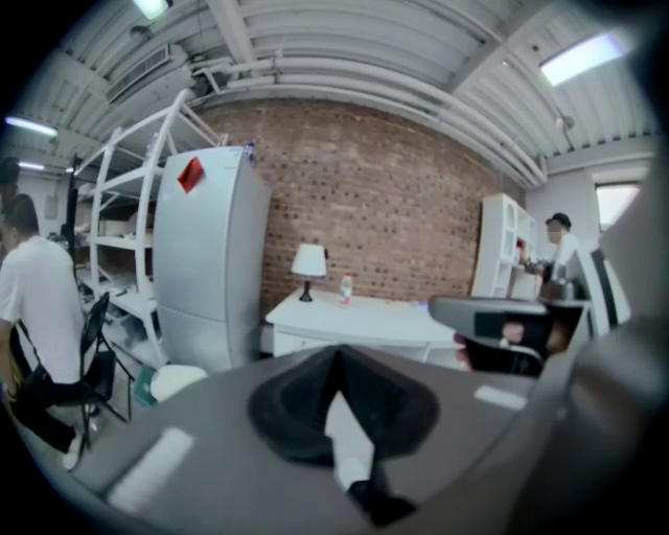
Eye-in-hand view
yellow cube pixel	No yellow cube in view.
